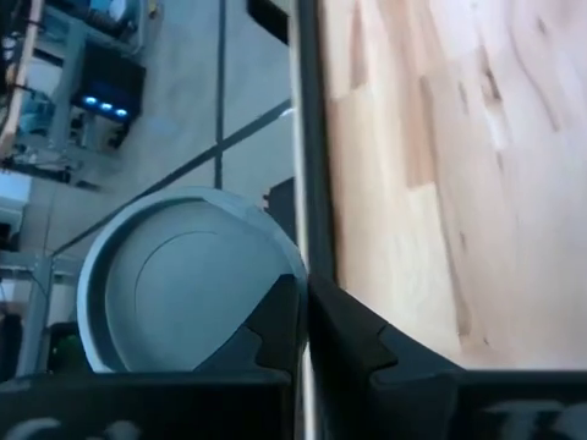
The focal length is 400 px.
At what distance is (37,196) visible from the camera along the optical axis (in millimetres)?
5079

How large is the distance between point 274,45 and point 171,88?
1.16 meters

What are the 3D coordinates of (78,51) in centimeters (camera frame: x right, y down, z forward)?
(-172.1, -134.9, 304.9)

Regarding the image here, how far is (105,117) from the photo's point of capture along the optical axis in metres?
3.23

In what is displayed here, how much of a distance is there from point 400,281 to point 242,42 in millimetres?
2284

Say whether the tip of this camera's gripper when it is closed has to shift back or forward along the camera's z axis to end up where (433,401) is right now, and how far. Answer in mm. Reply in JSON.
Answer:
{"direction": "back", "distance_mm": 68}

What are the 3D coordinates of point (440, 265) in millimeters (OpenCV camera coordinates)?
(103, 32, 287)

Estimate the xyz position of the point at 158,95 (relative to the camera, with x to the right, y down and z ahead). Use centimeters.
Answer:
(-105.5, -96.6, 301.9)

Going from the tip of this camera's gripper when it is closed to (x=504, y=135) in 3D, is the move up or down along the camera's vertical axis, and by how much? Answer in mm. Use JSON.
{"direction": "up", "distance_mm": 77}

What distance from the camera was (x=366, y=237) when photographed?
33.6 centimetres

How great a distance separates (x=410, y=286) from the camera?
0.30 m

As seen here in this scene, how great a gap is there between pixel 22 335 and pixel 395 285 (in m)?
2.61

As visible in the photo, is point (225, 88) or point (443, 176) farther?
point (225, 88)

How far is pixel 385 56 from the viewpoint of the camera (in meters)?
0.36

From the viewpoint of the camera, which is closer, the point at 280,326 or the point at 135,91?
the point at 280,326

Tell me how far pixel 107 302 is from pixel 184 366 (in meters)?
0.03

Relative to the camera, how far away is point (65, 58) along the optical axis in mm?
3138

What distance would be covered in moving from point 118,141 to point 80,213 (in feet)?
3.03

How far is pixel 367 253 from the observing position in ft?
1.09

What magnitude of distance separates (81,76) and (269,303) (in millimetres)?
3464

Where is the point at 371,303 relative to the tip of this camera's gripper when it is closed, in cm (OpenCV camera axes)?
(5.9, 4.6, 20.9)

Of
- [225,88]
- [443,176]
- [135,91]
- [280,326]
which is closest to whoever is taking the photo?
[280,326]

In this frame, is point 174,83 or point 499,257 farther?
point 174,83

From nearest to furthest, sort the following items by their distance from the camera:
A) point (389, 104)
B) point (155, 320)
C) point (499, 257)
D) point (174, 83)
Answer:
point (155, 320), point (499, 257), point (389, 104), point (174, 83)

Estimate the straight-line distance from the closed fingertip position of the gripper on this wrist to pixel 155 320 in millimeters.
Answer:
44

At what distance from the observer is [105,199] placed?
3.38 meters

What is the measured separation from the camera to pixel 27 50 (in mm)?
2925
